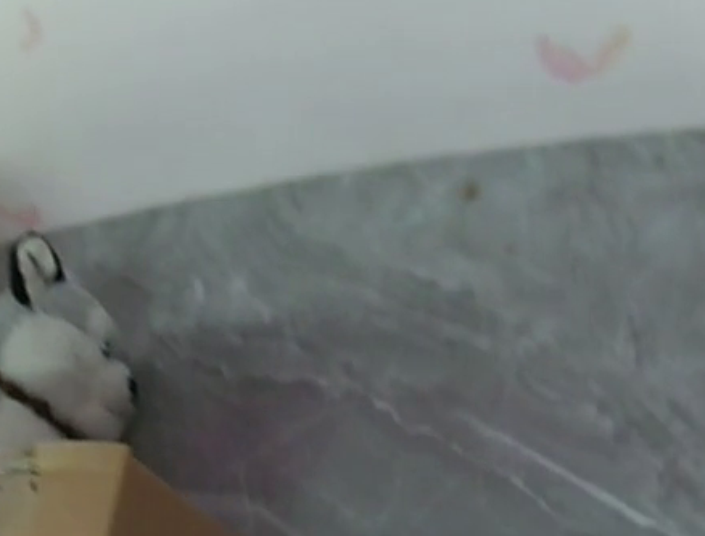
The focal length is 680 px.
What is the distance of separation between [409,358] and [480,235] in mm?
97

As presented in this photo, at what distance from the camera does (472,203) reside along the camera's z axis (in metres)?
0.448

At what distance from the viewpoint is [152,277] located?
0.492 meters

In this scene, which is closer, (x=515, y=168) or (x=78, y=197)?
(x=515, y=168)

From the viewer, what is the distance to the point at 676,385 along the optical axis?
32.5 centimetres

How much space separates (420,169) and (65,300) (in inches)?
10.14

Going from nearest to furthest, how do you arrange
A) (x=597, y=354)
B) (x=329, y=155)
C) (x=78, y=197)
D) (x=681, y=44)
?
(x=597, y=354) < (x=681, y=44) < (x=329, y=155) < (x=78, y=197)

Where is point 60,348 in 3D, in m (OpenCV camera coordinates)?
(-0.168, 0.044, 0.365)

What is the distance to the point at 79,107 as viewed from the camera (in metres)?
0.470

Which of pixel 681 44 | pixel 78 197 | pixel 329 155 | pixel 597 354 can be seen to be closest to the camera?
pixel 597 354

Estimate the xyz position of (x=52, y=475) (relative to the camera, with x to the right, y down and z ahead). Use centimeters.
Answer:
(-9.8, 6.7, 19.9)

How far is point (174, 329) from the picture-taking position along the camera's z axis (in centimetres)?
45.2

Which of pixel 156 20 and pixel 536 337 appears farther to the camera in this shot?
pixel 156 20

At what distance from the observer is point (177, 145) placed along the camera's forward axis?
496 mm

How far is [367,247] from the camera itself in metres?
0.450

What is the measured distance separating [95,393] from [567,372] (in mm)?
272

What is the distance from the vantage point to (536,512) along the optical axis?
1.007 feet

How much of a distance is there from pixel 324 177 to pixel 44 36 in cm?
23.3

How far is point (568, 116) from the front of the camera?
1.465 ft

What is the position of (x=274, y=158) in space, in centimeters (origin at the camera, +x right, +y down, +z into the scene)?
(-5.7, -8.1, 49.9)

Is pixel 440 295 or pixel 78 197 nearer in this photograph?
pixel 440 295

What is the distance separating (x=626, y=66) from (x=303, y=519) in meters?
0.346

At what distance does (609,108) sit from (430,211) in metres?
0.148
